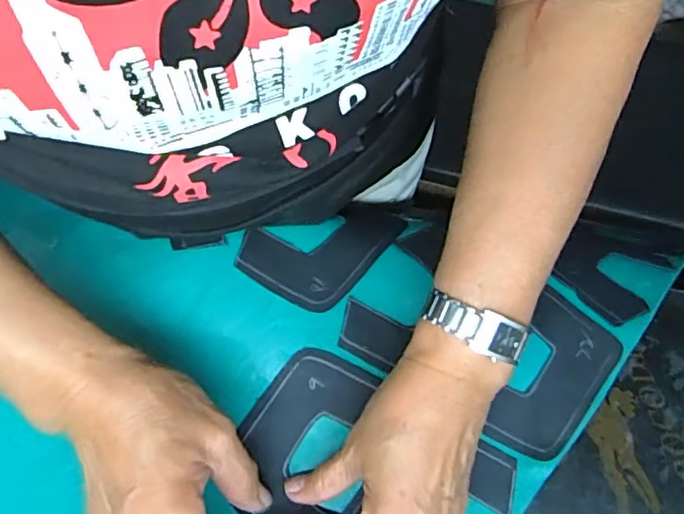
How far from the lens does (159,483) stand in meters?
0.274

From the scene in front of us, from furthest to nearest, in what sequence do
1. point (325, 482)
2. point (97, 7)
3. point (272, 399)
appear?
point (272, 399) → point (325, 482) → point (97, 7)

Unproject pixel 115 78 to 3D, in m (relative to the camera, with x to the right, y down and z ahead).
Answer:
(-0.068, -0.054, 0.182)

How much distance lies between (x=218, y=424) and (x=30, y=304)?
0.347 feet

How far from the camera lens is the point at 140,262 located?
0.395 m

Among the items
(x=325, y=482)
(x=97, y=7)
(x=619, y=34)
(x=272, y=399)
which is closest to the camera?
(x=97, y=7)

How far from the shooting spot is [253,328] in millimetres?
378

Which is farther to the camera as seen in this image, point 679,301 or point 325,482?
point 679,301

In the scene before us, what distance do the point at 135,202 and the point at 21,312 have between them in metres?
0.081

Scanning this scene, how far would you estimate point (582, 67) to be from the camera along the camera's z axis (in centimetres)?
25.4

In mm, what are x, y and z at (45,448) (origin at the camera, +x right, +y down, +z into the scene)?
(-176, 115, 373)

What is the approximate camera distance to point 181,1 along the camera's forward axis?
175 mm

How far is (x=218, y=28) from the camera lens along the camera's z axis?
182 mm

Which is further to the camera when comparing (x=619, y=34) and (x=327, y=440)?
(x=327, y=440)

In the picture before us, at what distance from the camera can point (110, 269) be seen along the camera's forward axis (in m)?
0.393

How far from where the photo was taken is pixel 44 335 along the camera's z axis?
29.2cm

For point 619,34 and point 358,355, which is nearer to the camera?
point 619,34

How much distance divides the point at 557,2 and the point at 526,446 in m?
0.245

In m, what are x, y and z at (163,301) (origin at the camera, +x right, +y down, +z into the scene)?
(-0.113, 0.028, 0.389)

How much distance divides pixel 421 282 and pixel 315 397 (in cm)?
10.2

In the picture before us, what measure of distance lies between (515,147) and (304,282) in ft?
0.562

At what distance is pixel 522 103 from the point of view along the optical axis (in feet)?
0.892

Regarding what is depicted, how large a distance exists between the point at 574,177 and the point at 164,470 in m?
0.238
